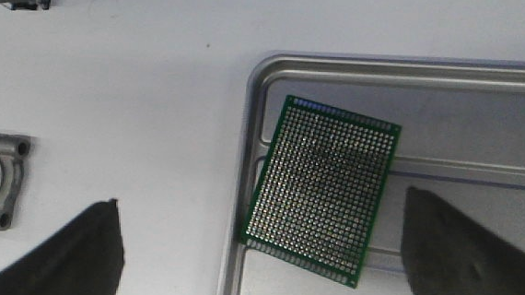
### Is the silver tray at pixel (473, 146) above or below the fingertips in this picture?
Above.

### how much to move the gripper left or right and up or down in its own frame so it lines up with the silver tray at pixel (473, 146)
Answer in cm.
10.0 centimeters right / 2.0 centimeters down.

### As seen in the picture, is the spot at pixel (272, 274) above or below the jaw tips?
Below.

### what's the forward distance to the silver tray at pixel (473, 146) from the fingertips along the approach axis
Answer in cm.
9.1 centimeters.

